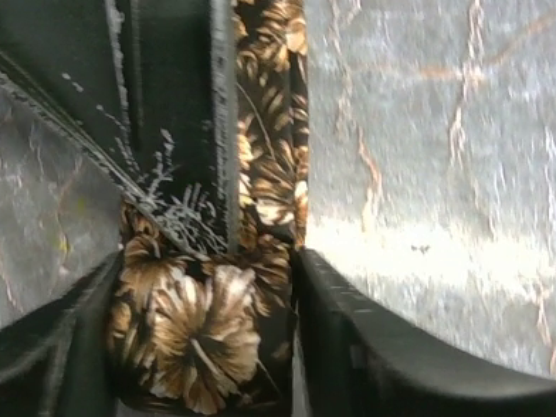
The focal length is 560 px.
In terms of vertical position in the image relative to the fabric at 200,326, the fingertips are further up.
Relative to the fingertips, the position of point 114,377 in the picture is lower.
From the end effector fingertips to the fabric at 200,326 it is 0.030 metres.
